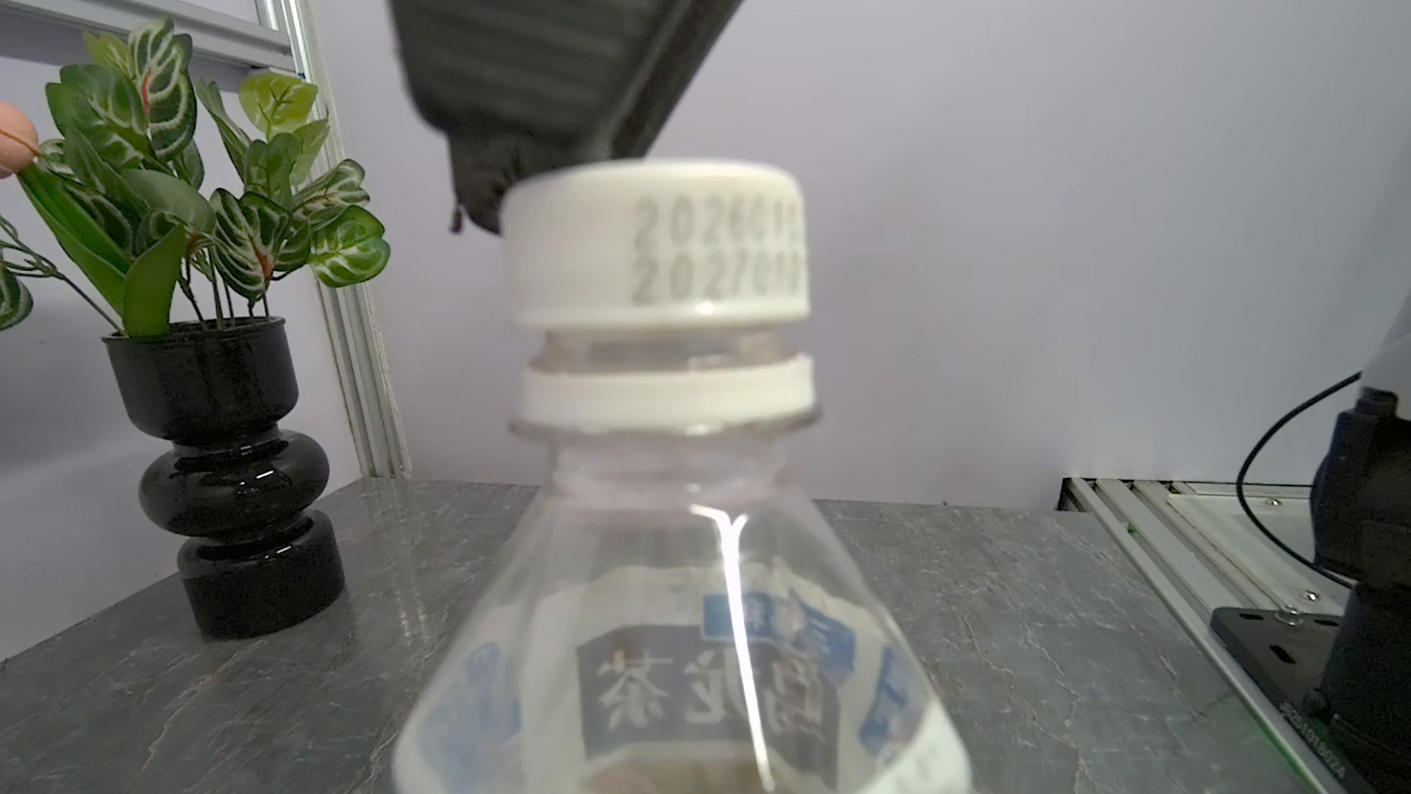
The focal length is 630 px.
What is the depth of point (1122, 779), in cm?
26.7
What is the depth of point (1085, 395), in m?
0.554
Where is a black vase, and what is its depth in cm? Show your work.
Position in the image: (209, 389)
Opposite edges: (199, 325), (267, 632)
Apparent size = √((267 − 199)² + (632 − 325)²) = 314 px
Actual size ≈ 18.0 cm
Distance from the camera = focal length × actual size ÷ apparent size = 630 × 18.0 ÷ 314 = 36.1 cm
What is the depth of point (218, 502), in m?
0.375
